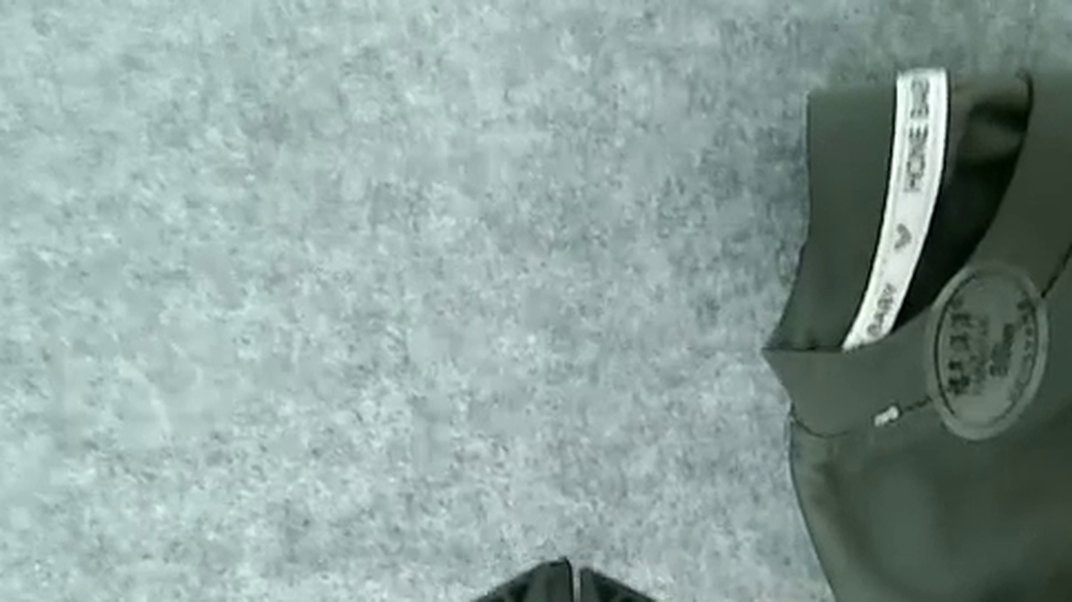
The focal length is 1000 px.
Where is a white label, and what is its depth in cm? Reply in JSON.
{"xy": [920, 91], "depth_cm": 19.7}
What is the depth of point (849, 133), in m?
0.20
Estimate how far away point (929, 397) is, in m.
0.22
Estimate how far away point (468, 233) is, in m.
0.24
